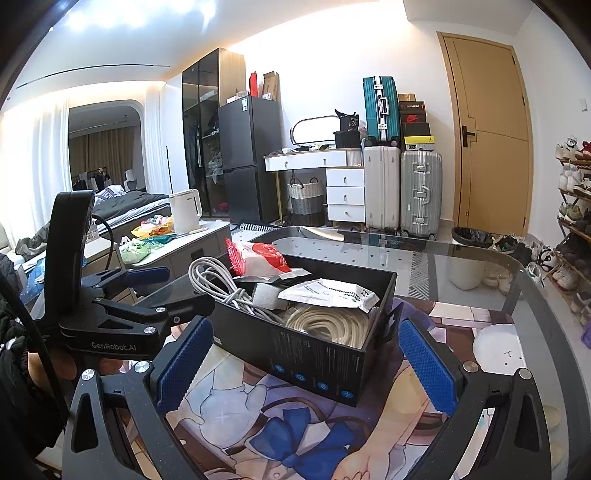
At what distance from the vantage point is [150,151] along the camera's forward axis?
104.10 inches

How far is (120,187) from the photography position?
2003mm

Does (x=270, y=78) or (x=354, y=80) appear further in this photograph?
(x=270, y=78)

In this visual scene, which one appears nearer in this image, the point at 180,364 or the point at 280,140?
the point at 180,364

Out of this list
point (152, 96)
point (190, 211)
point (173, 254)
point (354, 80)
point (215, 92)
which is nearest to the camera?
point (173, 254)

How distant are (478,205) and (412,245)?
78.28 inches

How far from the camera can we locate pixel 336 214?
2036 mm

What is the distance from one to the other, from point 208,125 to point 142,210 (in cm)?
152.0

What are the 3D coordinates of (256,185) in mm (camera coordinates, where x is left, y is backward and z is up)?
(514, -2237, 723)

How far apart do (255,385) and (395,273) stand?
179mm

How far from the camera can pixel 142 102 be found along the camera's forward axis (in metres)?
2.26

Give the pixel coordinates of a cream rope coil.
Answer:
(329, 325)

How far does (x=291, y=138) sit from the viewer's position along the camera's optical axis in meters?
2.27

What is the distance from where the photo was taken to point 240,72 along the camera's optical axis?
6.957ft

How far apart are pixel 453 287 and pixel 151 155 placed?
12.807 feet

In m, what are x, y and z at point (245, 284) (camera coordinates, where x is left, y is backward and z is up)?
(0.069, -0.250, -0.033)

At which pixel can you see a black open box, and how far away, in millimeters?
(318, 355), 151 millimeters

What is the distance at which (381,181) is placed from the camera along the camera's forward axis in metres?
1.72

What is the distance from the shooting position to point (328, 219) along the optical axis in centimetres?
222.8

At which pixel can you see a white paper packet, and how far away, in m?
[329, 294], 0.202 m

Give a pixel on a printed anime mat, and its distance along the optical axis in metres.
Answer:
[296,425], 0.147 metres
